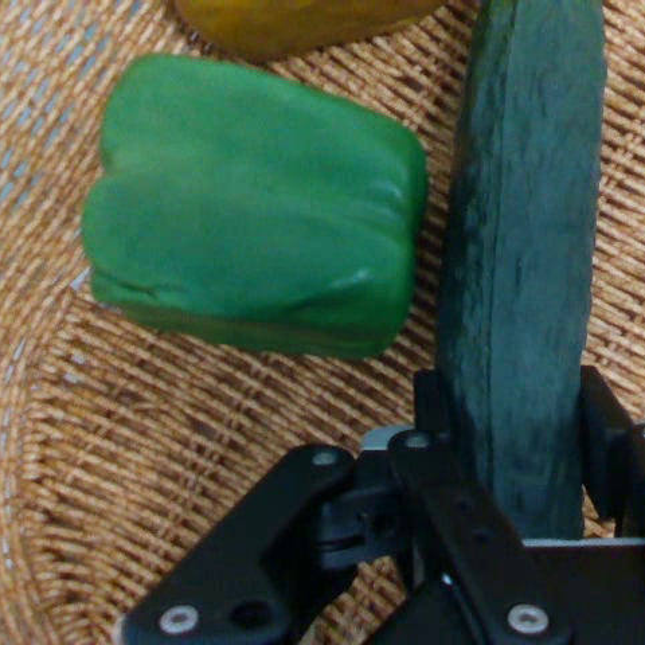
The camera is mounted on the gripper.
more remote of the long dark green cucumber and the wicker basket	The wicker basket
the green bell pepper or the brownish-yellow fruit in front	The green bell pepper
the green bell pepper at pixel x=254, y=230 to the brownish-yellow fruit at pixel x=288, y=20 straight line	7.7 cm
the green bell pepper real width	7.6 cm
